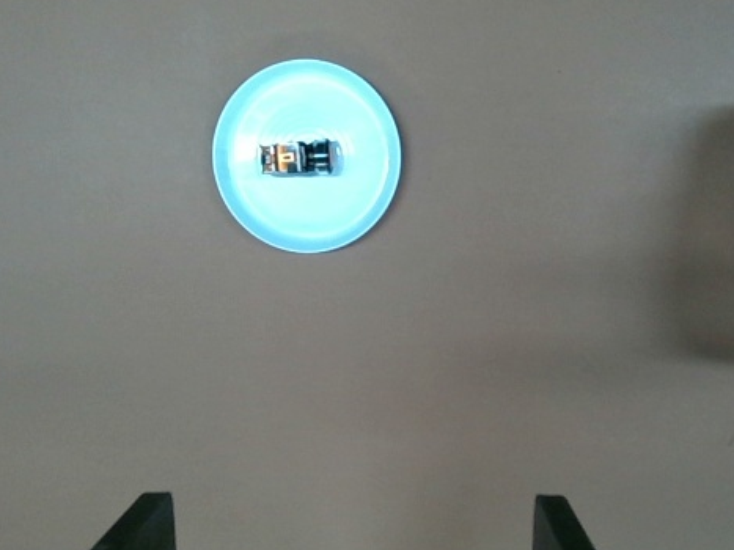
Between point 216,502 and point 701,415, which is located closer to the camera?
point 701,415

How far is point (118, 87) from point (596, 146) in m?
0.479

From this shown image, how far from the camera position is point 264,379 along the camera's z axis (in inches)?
25.77

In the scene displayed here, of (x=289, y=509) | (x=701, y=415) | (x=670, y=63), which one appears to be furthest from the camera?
(x=289, y=509)

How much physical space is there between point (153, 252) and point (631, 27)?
1.719 feet

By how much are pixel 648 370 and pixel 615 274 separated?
0.354ft

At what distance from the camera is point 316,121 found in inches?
23.83

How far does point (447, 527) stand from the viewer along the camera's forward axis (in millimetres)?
659

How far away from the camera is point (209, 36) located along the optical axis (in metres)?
0.611

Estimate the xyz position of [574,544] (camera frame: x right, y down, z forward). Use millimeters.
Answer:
(43, 55, 121)

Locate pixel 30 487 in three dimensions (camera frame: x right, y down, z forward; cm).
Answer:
(-38.4, 24.4, 69.8)

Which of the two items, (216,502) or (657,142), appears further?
(216,502)

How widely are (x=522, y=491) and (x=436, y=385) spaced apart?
0.152 metres

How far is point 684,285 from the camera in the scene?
600mm

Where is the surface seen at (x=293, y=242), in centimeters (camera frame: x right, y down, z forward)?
(-7.4, -3.2, 61.9)

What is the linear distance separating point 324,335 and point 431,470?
188mm

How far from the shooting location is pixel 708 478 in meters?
0.625

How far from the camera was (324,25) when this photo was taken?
1.967 feet

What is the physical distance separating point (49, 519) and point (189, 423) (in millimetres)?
210

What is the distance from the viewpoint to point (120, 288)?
65.5cm

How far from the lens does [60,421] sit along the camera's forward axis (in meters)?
0.683

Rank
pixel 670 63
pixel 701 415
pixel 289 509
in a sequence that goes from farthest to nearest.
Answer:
pixel 289 509, pixel 701 415, pixel 670 63

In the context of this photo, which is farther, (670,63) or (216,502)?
(216,502)
